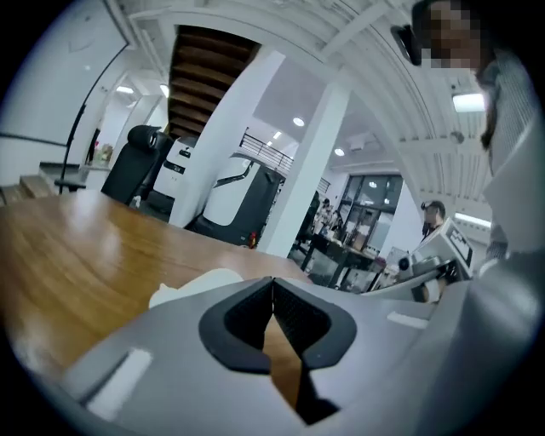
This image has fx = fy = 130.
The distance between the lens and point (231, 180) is 1.3 m.
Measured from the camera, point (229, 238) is 1.3 m away.
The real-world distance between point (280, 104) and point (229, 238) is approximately 5.4 m.
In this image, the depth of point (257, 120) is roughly 5.2 m.
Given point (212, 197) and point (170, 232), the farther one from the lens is point (212, 197).
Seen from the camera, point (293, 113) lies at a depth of 4.4 m.
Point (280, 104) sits 4.1 m from the camera.
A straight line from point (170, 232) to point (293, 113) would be 5.9 m long.
